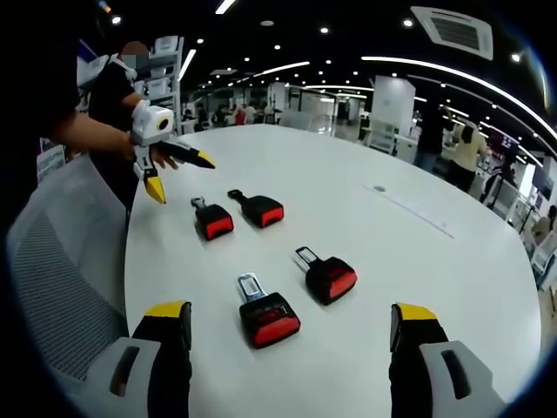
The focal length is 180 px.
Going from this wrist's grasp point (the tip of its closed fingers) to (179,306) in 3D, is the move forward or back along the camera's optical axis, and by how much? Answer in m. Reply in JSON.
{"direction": "back", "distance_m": 0.041}

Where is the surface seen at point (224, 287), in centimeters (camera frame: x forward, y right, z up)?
(20.6, -7.6, -8.8)

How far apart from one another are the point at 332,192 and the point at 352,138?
5.179 meters

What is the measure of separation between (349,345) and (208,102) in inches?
282.39

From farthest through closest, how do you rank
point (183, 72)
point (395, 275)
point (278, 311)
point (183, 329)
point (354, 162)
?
point (183, 72), point (354, 162), point (395, 275), point (278, 311), point (183, 329)

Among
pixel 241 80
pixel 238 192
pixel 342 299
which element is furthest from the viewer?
pixel 241 80

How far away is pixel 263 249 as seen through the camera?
0.267 meters

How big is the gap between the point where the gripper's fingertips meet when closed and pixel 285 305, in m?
0.050

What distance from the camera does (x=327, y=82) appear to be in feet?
17.377

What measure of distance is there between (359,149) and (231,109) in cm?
604.7

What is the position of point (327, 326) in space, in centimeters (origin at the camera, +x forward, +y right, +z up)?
(17.1, 4.5, -11.9)

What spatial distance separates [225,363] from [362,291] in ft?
0.594

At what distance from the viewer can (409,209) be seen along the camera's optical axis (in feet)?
1.307

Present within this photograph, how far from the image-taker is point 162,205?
35.6cm

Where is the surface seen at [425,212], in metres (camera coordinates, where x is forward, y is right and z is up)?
(0.393, 0.375, 0.011)

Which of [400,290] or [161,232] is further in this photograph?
[161,232]

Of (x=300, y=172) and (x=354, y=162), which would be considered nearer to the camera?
(x=300, y=172)

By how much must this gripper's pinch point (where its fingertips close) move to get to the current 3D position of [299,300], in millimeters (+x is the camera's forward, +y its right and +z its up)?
(74, 12, -36)

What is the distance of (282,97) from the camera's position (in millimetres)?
5596

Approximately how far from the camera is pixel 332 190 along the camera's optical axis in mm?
449

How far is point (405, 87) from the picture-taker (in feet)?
11.618

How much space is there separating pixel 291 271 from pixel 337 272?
0.063 meters

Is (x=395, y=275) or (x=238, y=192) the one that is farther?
(x=238, y=192)

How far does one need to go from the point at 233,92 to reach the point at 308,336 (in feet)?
23.913

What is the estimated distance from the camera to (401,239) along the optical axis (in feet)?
0.972

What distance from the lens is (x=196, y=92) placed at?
4922mm

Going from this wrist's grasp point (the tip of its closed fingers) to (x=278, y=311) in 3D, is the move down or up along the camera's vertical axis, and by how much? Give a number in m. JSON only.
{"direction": "down", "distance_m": 0.030}
